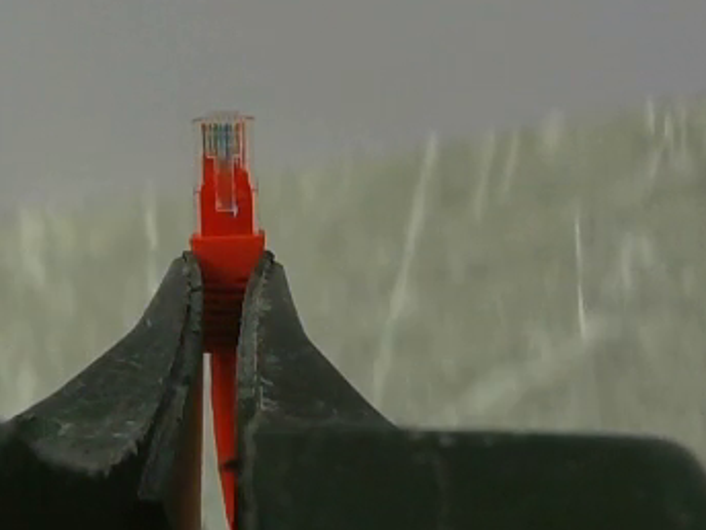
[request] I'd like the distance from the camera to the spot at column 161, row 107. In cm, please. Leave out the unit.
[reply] 61.3
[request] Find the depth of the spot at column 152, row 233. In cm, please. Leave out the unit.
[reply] 66.6
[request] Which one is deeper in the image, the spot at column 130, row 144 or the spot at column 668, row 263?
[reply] spot at column 130, row 144
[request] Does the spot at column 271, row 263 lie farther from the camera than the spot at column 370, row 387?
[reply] no
